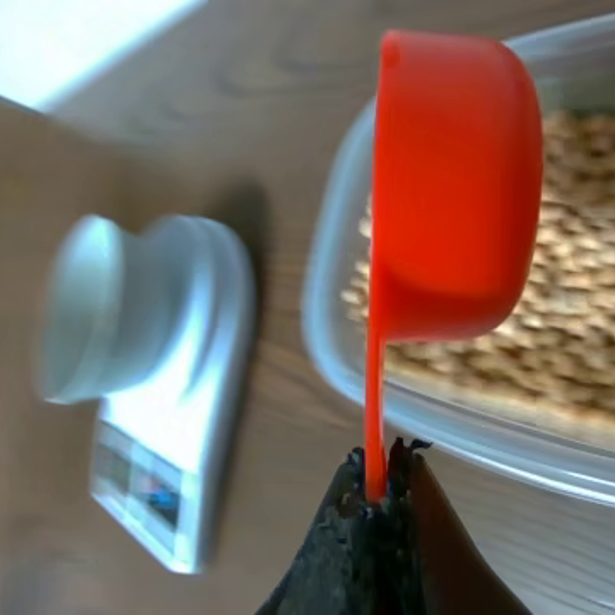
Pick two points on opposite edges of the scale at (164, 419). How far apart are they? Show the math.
True size ≈ 22.2 cm
Opposite edges: (142, 544), (205, 219)
Apparent size = √((205 - 142)² + (544 - 219)²) = 331 px
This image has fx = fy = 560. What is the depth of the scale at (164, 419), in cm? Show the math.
Depth = focal length × true size / apparent size = 560 × 22.2 / 331 = 37.6 cm
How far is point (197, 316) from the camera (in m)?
0.333
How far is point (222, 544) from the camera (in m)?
0.328
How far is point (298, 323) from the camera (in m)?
0.323
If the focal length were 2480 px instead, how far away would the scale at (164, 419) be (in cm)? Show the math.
Depth = focal length × true size / apparent size = 2480 × 22.2 / 331 = 166.3 cm
